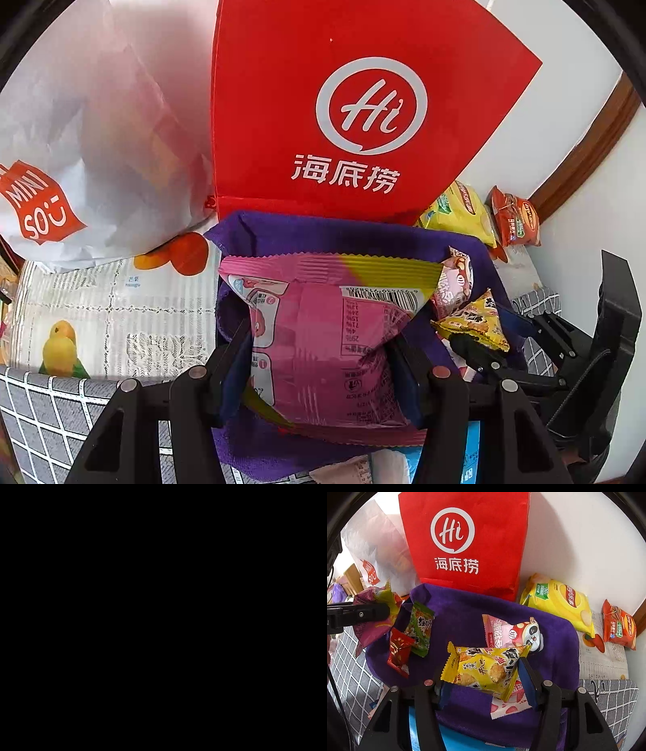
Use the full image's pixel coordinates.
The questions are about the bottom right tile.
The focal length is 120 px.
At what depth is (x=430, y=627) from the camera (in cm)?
19.7

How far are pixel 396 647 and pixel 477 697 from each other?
13.7 cm

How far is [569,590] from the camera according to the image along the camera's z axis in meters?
0.23

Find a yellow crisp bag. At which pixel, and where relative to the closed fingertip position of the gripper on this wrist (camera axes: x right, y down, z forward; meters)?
[560, 603], offset (0.139, -0.083, 0.080)

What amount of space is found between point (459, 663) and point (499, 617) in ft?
0.46

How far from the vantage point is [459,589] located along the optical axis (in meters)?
0.23

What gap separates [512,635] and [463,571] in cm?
14.0

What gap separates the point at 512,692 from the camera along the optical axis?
13.5cm

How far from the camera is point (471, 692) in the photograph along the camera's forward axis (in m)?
0.15

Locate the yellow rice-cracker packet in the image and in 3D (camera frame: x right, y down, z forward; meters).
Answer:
(484, 667), at (-0.003, 0.032, 0.093)

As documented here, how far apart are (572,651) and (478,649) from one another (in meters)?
0.15

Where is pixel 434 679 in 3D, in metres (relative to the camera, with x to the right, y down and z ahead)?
(-0.039, 0.037, 0.077)

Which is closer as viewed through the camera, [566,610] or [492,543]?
[492,543]

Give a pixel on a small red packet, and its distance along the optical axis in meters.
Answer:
[398,651], 0.142 meters

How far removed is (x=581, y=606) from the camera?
212 millimetres

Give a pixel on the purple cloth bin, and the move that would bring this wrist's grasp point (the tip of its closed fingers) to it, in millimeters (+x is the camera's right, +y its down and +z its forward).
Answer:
[467, 615], offset (-43, -59, 100)

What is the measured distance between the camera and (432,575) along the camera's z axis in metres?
0.23

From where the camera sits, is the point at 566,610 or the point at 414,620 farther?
the point at 566,610

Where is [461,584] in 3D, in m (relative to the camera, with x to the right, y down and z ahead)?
(-0.053, -0.083, 0.222)

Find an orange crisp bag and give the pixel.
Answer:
(620,627)

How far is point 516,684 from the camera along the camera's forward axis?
0.461ft

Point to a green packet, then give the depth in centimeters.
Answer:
(421,631), 16.9 centimeters

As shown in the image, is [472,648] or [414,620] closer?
[472,648]
